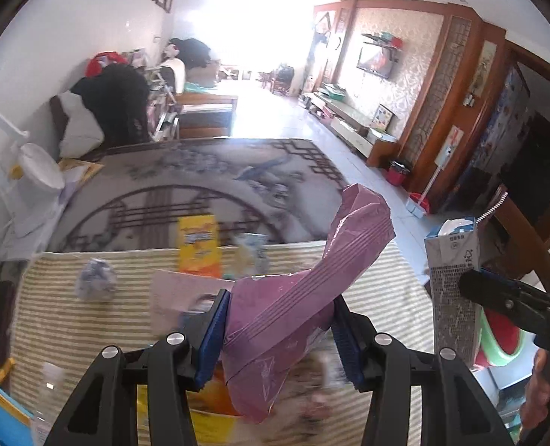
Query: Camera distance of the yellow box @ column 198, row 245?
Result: 313 mm
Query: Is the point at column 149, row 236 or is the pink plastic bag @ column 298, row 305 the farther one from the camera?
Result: The point at column 149, row 236
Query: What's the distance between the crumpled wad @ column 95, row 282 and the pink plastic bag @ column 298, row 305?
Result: 269 mm
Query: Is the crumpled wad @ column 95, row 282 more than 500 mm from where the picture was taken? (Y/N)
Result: N
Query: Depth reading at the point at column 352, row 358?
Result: 72 mm
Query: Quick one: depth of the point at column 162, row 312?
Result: 230 mm
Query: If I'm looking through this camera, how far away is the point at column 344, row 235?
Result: 109 mm
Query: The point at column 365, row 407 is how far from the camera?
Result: 209 mm
